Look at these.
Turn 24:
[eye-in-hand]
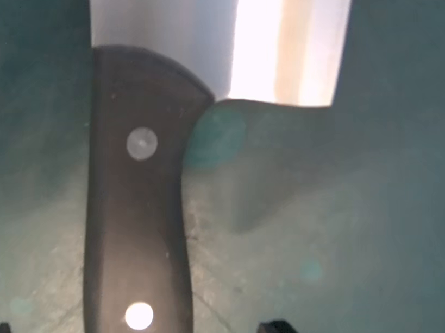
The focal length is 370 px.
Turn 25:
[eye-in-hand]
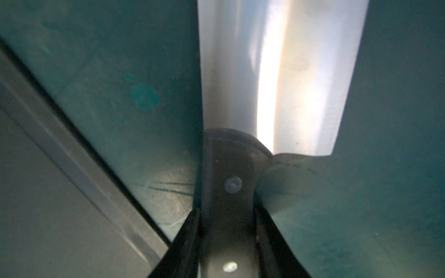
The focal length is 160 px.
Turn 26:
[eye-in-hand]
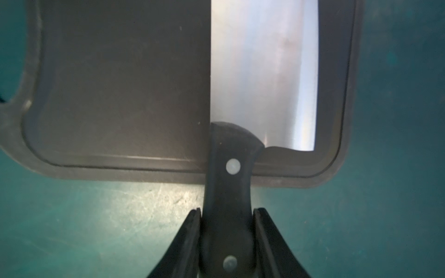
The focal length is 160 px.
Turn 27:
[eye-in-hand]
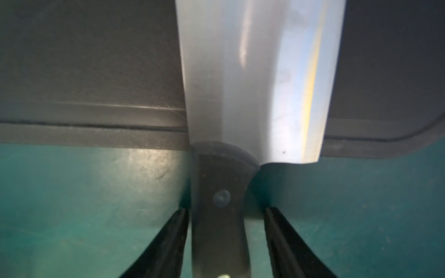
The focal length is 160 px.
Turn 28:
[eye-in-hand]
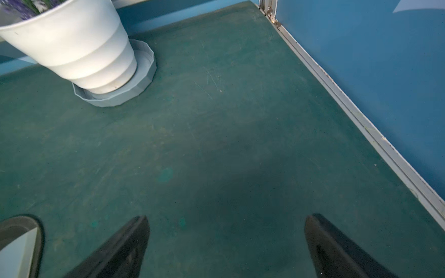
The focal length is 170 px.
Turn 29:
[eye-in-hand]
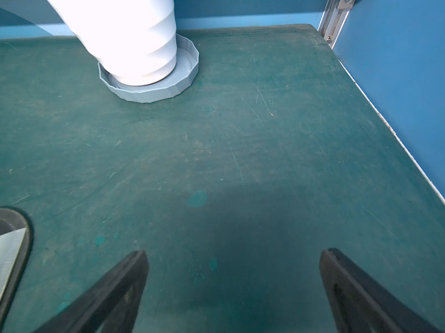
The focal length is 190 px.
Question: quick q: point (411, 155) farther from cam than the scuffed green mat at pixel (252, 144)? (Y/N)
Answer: Y

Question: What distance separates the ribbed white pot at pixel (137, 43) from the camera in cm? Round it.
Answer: 20 centimeters

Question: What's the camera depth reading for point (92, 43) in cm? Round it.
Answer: 20 centimeters

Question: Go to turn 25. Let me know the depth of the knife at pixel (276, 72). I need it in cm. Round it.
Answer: 6 centimeters

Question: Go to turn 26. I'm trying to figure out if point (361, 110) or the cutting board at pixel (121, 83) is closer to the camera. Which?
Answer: the cutting board at pixel (121, 83)

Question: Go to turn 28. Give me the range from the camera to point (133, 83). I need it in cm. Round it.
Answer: 28 centimeters

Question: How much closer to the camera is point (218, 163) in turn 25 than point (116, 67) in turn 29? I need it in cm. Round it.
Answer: 15 centimeters

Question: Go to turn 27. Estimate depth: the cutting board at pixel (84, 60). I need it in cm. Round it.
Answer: 7 centimeters

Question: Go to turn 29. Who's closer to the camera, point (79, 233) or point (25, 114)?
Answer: point (79, 233)

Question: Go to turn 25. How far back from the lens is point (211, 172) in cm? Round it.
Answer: 7 centimeters

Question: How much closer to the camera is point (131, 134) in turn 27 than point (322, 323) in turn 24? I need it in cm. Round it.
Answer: 6 centimeters

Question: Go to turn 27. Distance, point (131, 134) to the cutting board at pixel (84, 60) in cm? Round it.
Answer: 3 centimeters

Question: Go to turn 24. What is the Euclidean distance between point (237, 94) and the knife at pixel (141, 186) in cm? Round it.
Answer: 3 centimeters

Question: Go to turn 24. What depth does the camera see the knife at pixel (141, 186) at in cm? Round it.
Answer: 8 centimeters

